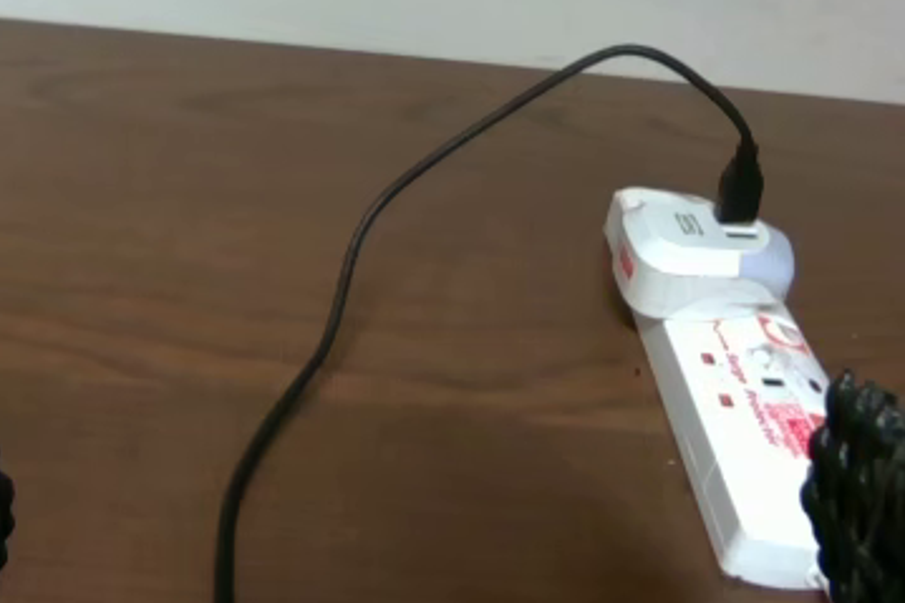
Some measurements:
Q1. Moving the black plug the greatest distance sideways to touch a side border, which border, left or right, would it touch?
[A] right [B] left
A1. [B] left

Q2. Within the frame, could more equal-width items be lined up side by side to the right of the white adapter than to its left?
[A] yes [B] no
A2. [B] no

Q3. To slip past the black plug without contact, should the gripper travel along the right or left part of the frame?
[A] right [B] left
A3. [B] left

